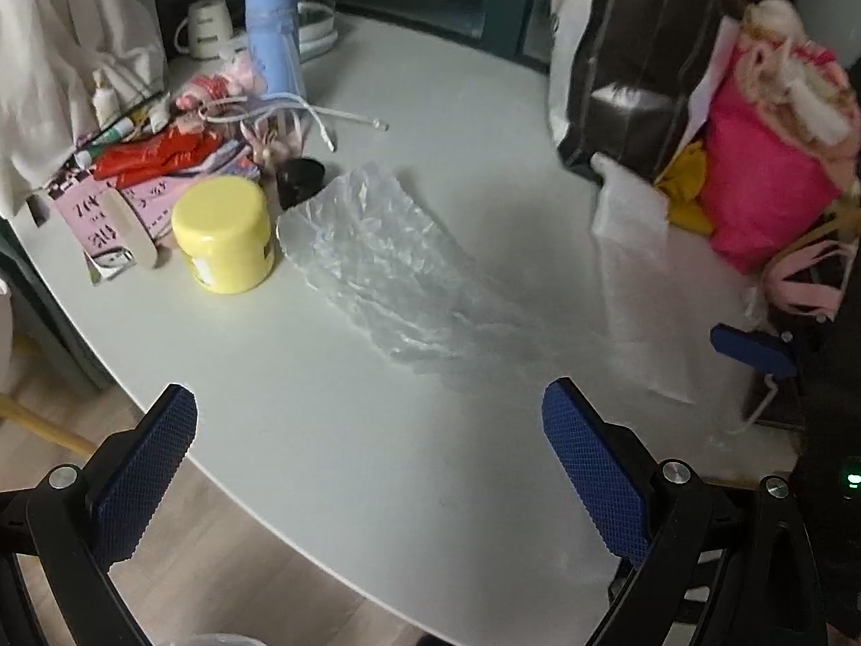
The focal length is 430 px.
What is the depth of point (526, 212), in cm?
44.9
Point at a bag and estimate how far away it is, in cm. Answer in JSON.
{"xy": [642, 40], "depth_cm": 34.8}
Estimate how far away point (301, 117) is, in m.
0.508
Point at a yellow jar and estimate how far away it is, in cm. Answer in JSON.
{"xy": [220, 221], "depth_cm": 31.5}
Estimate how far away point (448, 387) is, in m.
0.320
